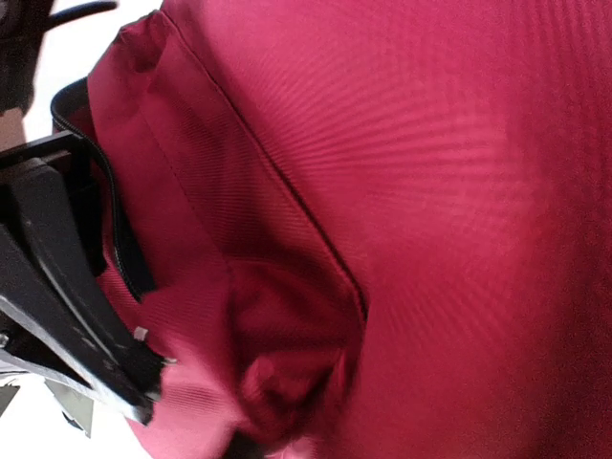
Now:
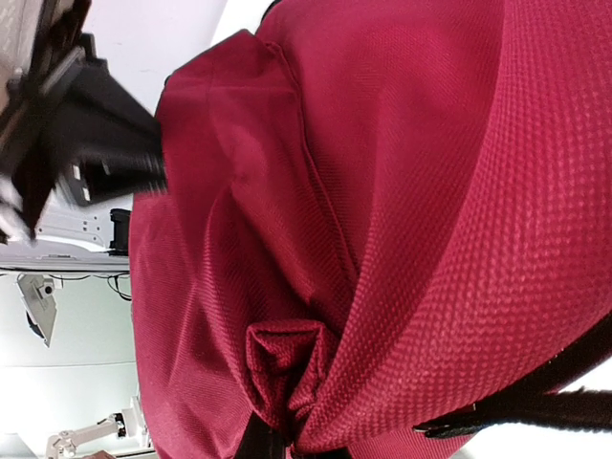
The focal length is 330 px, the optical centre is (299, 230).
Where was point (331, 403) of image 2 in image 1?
moved
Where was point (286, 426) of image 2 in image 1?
moved
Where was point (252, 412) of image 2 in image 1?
on the gripper
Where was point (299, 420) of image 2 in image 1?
moved
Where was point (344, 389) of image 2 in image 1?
moved
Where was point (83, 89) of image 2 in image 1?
moved
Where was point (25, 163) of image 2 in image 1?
moved
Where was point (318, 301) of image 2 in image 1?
moved
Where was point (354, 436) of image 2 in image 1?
on the gripper
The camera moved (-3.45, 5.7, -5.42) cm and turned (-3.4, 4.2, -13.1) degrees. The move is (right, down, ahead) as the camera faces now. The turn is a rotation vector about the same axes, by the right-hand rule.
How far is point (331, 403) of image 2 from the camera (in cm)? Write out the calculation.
Same point in image 1: it moved, so can't triangulate
Depth ~ 6.8 cm
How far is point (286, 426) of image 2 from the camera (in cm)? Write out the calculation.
Same point in image 1: it moved, so can't triangulate
Depth ~ 7.0 cm
